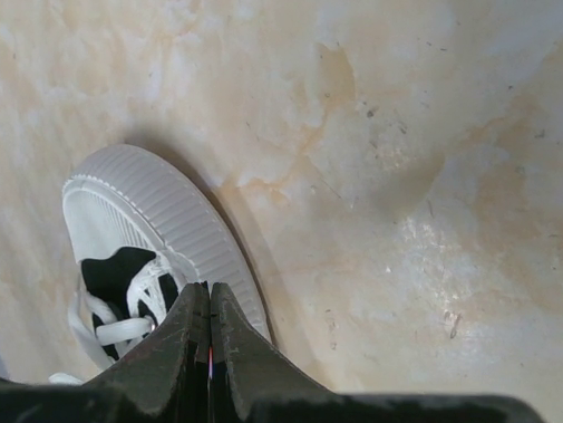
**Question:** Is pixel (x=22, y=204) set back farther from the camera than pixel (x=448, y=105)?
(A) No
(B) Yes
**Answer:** (B)

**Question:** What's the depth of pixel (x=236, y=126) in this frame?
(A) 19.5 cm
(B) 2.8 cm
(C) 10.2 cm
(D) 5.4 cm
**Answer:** (A)

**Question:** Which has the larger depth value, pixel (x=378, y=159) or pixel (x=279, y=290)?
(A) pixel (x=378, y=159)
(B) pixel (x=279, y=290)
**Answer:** (B)

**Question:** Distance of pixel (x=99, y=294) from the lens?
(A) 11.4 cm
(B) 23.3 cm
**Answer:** (B)

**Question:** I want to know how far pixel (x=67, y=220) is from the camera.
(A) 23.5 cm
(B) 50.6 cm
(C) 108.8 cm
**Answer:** (A)

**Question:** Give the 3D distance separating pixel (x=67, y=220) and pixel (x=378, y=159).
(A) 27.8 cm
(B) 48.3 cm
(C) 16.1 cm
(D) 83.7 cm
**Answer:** (C)

